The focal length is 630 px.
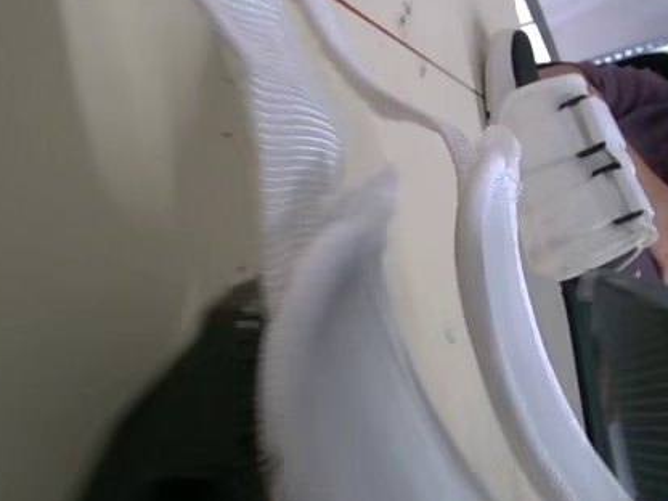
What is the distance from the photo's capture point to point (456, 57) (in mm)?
325

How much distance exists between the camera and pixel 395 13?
23.2cm

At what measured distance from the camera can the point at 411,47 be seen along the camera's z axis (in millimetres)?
244

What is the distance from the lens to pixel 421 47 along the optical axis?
10.21 inches

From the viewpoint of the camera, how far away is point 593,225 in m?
0.32

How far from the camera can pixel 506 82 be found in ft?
1.17
